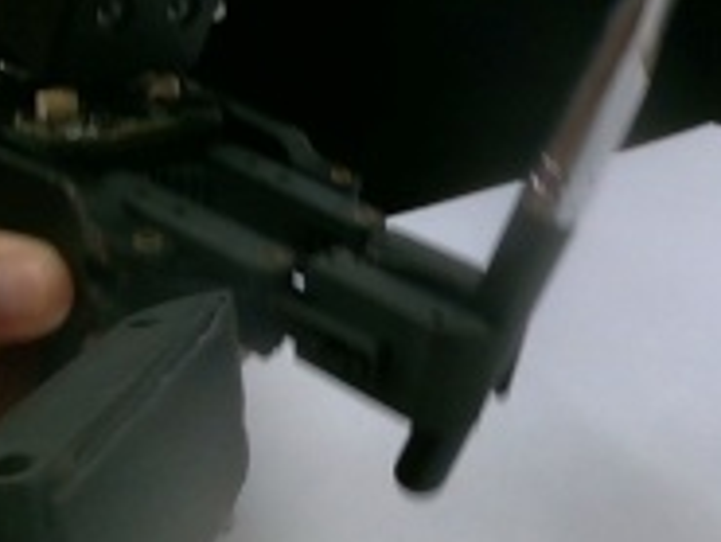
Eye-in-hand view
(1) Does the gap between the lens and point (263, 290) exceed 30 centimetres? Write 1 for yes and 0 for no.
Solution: 0
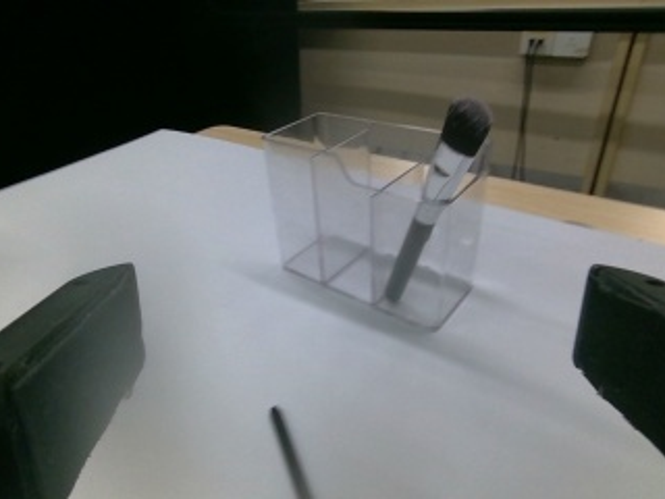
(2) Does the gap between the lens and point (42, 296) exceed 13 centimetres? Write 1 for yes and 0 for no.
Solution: 1
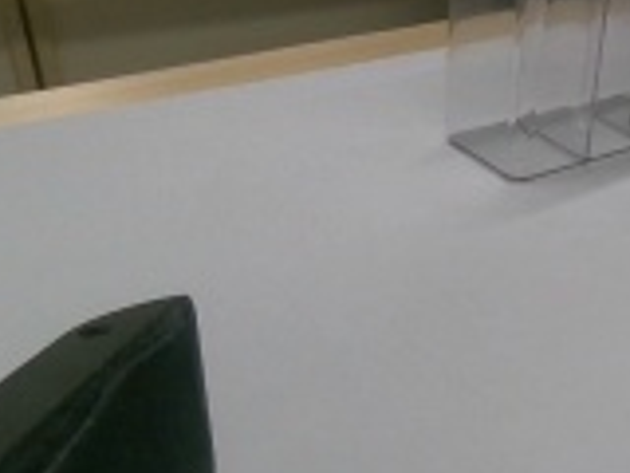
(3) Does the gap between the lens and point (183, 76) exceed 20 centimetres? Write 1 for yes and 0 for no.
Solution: 1
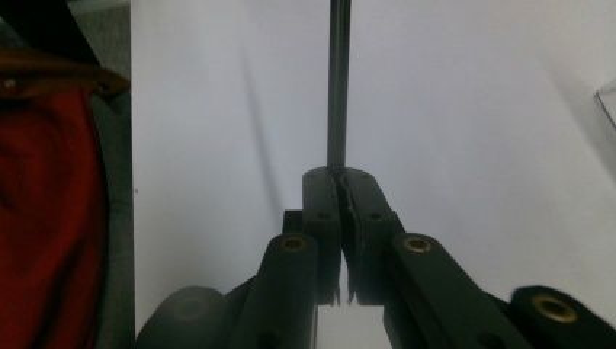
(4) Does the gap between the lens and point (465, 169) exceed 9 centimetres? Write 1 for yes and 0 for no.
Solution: 1
